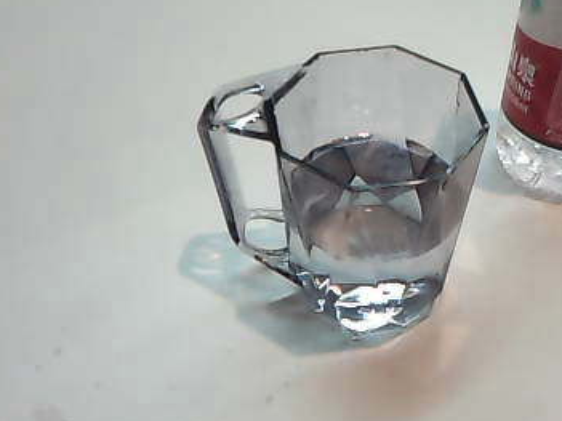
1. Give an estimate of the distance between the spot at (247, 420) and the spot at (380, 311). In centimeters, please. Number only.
6.9
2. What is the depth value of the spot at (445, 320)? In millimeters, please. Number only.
316
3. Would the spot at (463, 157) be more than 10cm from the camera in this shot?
Yes
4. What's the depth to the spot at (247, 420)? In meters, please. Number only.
0.294
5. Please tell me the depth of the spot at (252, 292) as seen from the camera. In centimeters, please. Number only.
33.5
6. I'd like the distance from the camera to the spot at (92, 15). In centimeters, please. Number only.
49.0
